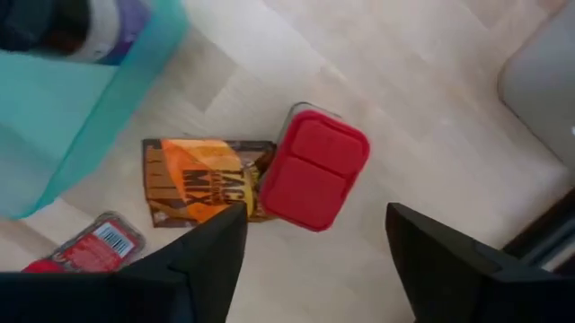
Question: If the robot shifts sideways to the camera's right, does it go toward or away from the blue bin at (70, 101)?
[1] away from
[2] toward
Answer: 1

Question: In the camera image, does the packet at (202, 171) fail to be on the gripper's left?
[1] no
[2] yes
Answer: 1

